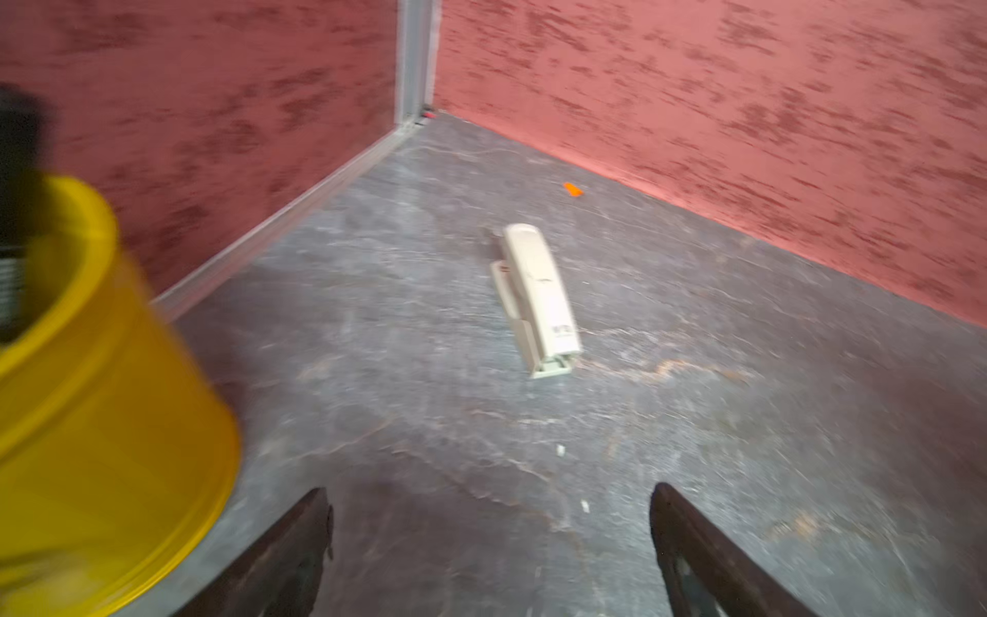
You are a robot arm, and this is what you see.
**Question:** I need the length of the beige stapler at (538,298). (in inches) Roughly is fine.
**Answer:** Around 4 in long.

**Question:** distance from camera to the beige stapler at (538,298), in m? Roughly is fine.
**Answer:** Its depth is about 0.22 m.

